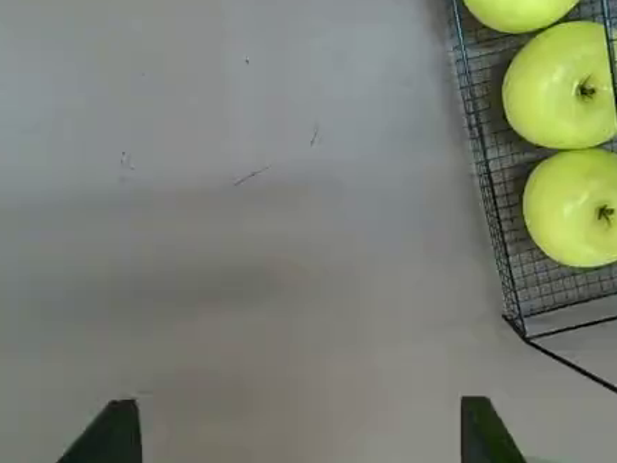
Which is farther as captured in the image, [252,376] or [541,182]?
[252,376]

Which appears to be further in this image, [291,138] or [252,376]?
[252,376]

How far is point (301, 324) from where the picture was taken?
581 millimetres

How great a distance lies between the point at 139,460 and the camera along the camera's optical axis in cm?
14.4

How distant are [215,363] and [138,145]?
242mm

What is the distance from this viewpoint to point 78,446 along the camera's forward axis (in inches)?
4.73

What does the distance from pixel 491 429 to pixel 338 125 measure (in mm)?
447

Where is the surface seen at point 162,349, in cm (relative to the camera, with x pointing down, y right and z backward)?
(12.5, -15.5, -59.2)

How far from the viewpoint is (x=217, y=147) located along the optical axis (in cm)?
54.9

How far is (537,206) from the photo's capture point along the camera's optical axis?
47.6cm

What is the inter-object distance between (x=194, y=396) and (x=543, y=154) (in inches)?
17.56

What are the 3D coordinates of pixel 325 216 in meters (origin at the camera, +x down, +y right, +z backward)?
(-0.016, 0.018, -0.558)

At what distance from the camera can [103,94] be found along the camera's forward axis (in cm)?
54.3

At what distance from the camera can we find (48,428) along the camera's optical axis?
0.61 metres

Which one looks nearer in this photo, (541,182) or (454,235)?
(541,182)

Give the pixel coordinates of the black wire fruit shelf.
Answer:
(513,180)

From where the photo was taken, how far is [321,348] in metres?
0.59

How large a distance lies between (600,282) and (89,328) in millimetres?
540
